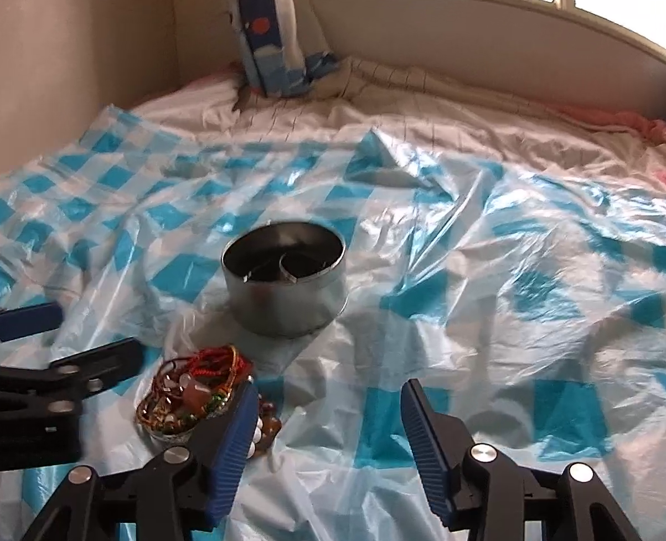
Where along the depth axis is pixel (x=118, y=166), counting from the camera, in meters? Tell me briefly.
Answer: Pixel (x=118, y=166) lies at roughly 0.54 meters from the camera.
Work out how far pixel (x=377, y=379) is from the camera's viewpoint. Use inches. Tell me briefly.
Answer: Along the camera's viewing axis, pixel (x=377, y=379) is 8 inches out.
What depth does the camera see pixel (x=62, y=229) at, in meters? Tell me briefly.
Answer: The distance between the lens and pixel (x=62, y=229) is 0.39 meters.
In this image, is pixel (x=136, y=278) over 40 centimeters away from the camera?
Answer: no
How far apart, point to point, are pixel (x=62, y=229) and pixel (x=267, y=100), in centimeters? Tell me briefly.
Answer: Straight-line distance, pixel (x=62, y=229) to pixel (x=267, y=100): 68 centimeters.
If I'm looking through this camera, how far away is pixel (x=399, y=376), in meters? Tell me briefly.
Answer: From where the picture was taken, pixel (x=399, y=376) is about 0.20 meters away.
